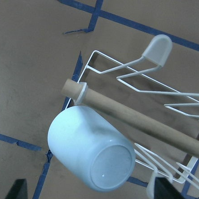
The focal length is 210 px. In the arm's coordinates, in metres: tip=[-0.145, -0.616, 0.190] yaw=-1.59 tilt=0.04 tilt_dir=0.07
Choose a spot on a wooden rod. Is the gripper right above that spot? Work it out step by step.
Wooden rod: pixel (145, 123)
Spot straight below the gripper: (87, 171)
Offset right in the image ≈ 0.045 m
Offset up in the image ≈ 0.045 m
Image right, in the arm's axes = (cos(yaw), sin(yaw)) = (cos(-1.59), sin(-1.59)) = (-0.019, -1.000)
Image up, in the arm's axes = (-sin(yaw), cos(yaw)) = (1.000, -0.019)
Move = offset right * image right + offset up * image up = 0.045 * (-0.019, -1.000) + 0.045 * (1.000, -0.019) = (0.044, -0.046) m
Target = tip + move = (-0.145, -0.616) + (0.044, -0.046) = (-0.101, -0.662) m
Length of the move = sqrt(0.044^2 + (-0.046)^2) = 0.064 m
Lined up (within 0.02 m)? 0.064 >= 0.02, so no
